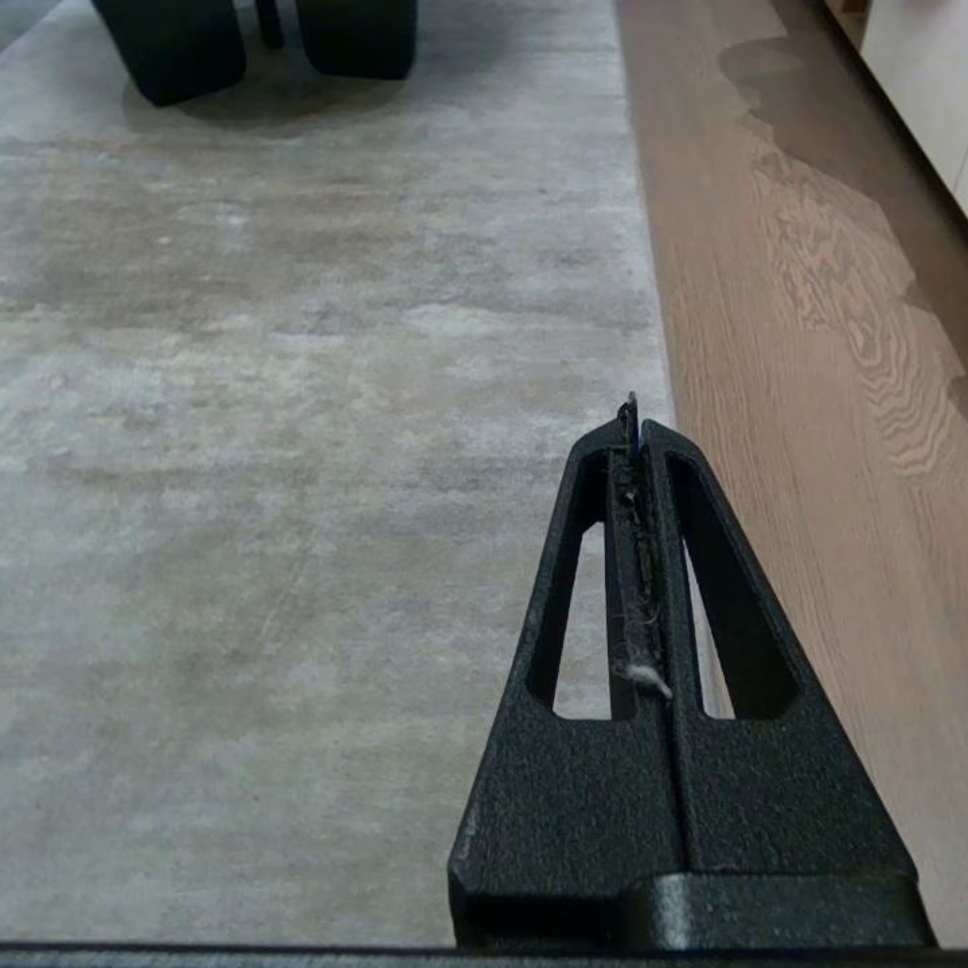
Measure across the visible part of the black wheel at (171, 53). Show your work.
Actual size ~ 24.5 cm
Edges: (118, 53), (244, 53)
Apparent size = 244 - 118 = 126 px
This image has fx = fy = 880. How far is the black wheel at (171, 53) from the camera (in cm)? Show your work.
Depth = focal length * actual size / apparent size = 880 * 24.5 / 126 = 171.1 cm
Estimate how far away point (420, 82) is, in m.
1.846
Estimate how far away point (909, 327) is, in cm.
129.2
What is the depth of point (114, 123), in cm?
171.9
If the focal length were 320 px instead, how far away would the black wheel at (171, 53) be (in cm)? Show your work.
Depth = focal length * actual size / apparent size = 320 * 24.5 / 126 = 62.2 cm
